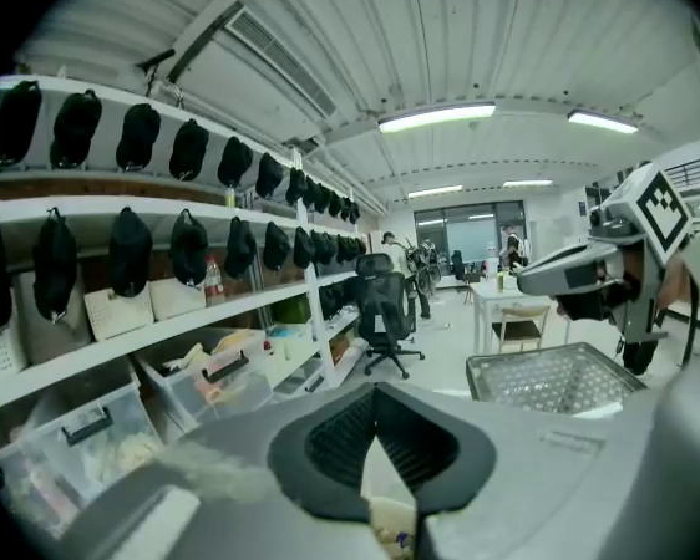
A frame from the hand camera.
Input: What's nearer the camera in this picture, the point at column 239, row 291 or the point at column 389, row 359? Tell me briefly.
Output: The point at column 239, row 291.
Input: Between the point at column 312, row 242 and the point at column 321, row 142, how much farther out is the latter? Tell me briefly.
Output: About 2.2 feet.
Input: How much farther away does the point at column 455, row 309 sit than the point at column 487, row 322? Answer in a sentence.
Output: The gap is 6.6 feet.
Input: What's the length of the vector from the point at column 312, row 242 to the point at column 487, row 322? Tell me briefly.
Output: Just about 4.5 feet.
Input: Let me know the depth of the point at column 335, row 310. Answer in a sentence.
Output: I'd estimate 4.8 feet.
